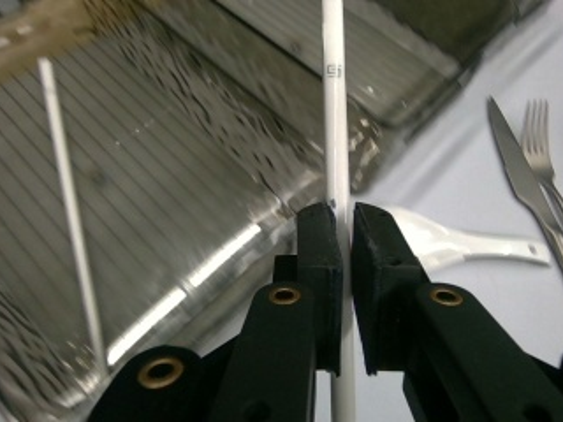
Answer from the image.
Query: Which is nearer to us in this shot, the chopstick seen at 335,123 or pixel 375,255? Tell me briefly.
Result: Of the chopstick seen at 335,123 and pixel 375,255, the shallower in depth is pixel 375,255.
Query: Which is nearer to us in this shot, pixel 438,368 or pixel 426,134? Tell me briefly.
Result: Of pixel 438,368 and pixel 426,134, the shallower in depth is pixel 438,368.
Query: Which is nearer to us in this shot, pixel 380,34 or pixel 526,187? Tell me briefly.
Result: Of pixel 380,34 and pixel 526,187, the shallower in depth is pixel 526,187.
